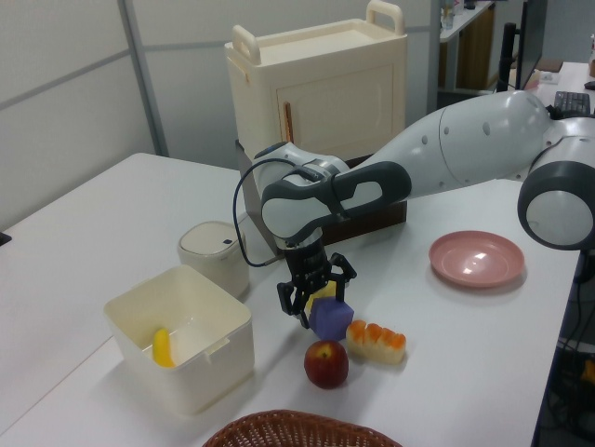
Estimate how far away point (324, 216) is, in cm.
81.3
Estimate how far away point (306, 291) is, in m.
1.039
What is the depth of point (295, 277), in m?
1.033
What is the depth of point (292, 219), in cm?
83.4
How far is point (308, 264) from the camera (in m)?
1.009
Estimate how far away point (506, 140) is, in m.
0.666
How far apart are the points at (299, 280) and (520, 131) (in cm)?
50.0
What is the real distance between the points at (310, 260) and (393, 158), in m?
0.321
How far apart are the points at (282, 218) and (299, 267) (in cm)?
19.6
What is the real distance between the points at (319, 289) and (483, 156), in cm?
46.2
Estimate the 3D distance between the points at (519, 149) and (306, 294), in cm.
49.6
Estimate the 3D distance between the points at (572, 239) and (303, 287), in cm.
52.2
